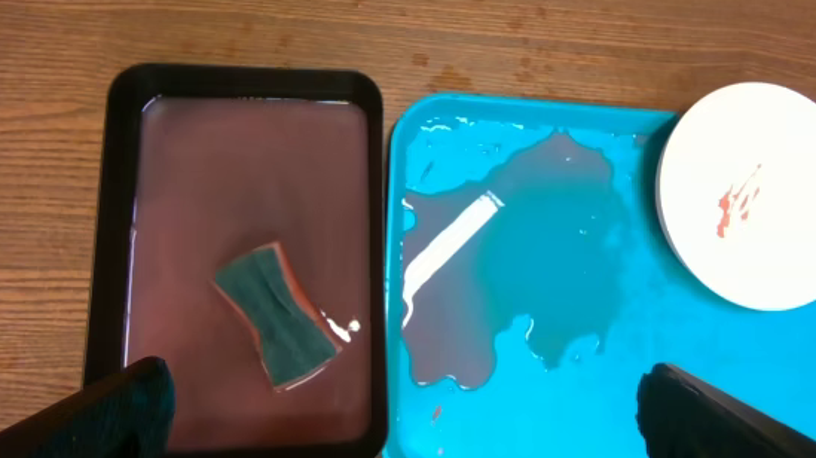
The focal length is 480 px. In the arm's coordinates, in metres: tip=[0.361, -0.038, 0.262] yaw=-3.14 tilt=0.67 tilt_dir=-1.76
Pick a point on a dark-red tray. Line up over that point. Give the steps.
Dark-red tray: pixel (228, 168)
Spot straight below the gripper: (350, 332)
Error right in the image ≈ -0.095 m
Error up in the image ≈ 0.118 m
Image right, in the arm's axes = (cos(yaw), sin(yaw)) = (cos(-3.14), sin(-3.14)) = (-1.000, -0.002)
Image up, in the arm's axes = (-sin(yaw), cos(yaw)) = (0.002, -1.000)
Move = error right × image right + error up × image up = -0.095 × (-1.000, -0.002) + 0.118 × (0.002, -1.000) = (0.095, -0.118) m
Goal = tip + move = (0.361, -0.038) + (0.095, -0.118) = (0.456, -0.156) m
Distance to move = √(0.095² + (-0.118)²) = 0.151 m
Already lined up (within 0.02 m)? 0.151 ≥ 0.02, so no
